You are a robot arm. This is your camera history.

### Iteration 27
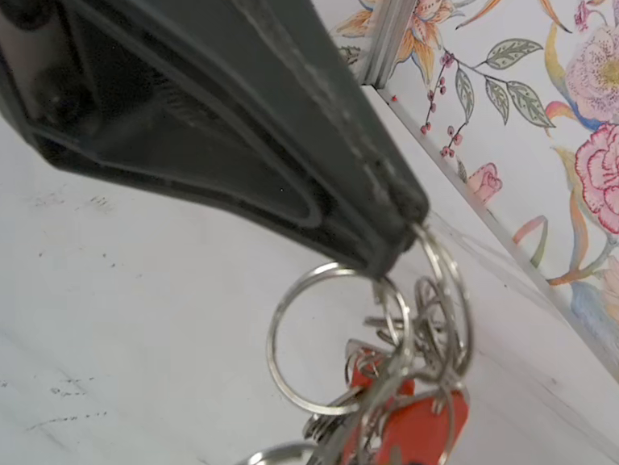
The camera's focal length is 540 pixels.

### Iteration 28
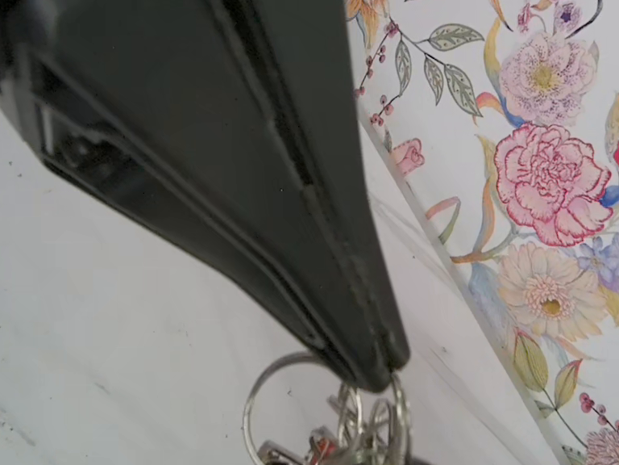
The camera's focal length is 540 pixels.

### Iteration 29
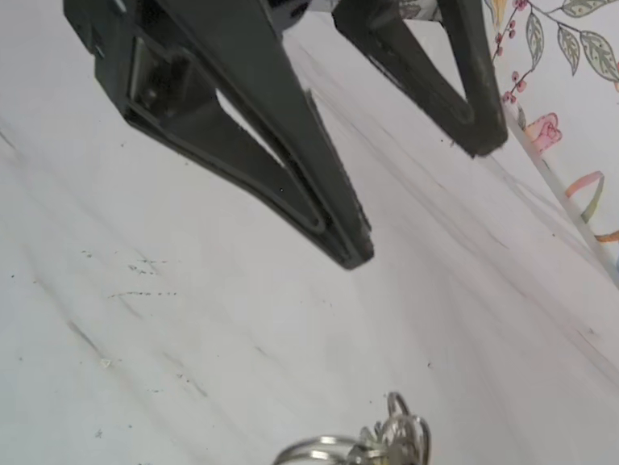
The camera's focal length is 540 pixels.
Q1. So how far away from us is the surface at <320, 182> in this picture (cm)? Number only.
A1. 12.8

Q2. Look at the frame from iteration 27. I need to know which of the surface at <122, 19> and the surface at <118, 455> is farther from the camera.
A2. surface at <118, 455>

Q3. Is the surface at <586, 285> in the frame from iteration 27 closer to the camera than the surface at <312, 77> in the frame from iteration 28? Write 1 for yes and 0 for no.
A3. 0

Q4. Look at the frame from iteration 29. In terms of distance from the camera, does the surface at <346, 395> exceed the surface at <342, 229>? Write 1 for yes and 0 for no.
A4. 1

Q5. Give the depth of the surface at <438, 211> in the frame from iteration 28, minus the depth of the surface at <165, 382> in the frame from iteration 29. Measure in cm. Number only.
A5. 34.3

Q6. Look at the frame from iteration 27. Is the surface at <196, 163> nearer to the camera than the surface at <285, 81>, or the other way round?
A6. surface at <285, 81>

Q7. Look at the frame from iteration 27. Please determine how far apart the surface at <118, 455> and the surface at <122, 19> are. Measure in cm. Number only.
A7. 38.9

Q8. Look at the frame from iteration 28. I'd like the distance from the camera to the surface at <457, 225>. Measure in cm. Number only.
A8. 73.4

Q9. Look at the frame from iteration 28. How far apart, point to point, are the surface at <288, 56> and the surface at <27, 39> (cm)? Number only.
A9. 3.3

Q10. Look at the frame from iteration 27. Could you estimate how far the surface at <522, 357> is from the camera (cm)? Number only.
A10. 55.7

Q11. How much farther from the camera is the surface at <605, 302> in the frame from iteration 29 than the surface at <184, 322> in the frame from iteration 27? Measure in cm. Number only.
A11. 8.2

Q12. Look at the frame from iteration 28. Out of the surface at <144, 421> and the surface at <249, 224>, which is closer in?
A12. surface at <249, 224>

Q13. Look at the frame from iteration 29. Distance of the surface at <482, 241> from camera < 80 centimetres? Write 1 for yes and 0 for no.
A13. 1

